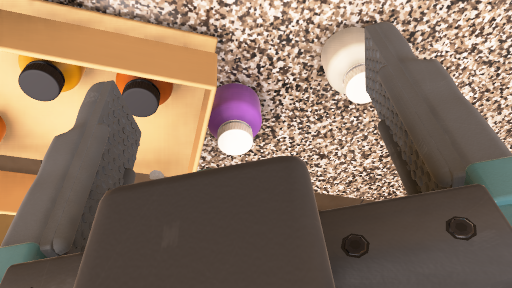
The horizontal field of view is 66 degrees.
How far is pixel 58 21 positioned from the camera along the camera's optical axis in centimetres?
29.4

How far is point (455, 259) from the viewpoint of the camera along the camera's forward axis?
63 millimetres

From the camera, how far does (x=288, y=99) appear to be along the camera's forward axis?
39.9 cm

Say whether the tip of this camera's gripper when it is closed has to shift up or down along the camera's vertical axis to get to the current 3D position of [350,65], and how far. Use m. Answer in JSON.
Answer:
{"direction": "up", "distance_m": 0.041}

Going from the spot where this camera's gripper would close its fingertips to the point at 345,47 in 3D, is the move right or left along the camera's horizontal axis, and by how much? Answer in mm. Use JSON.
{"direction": "right", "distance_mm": 79}

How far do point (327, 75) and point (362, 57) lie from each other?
0.111ft

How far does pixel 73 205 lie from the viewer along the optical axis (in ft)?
0.347

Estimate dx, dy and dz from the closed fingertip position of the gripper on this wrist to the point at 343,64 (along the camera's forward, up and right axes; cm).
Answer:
(17.3, 4.2, 7.8)

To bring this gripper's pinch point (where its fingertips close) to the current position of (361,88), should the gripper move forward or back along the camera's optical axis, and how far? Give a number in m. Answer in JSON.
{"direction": "forward", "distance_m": 0.165}

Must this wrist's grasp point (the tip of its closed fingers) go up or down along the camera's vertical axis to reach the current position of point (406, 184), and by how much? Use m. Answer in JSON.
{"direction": "down", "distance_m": 0.036}

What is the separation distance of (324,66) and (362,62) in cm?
3.7

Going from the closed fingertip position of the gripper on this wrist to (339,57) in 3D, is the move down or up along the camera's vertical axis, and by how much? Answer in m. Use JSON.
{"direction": "up", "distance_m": 0.048}

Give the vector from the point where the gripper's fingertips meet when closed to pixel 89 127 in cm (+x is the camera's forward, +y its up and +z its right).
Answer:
(-2.6, -1.8, -5.0)

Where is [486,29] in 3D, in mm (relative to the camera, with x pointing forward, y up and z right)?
(360, 104, 209)

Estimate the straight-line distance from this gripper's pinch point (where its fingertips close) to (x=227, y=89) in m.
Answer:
0.217

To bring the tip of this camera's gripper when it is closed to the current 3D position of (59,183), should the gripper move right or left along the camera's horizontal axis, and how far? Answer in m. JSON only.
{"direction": "left", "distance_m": 0.050}

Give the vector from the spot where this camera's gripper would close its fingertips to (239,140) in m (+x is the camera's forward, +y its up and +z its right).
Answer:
(0.195, -0.021, -0.010)

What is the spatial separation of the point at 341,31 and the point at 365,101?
6.6 centimetres

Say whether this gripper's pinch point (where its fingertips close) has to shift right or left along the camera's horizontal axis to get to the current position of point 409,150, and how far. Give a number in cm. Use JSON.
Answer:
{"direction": "right", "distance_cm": 4.9}

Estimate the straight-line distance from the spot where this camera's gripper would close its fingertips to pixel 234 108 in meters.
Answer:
0.200
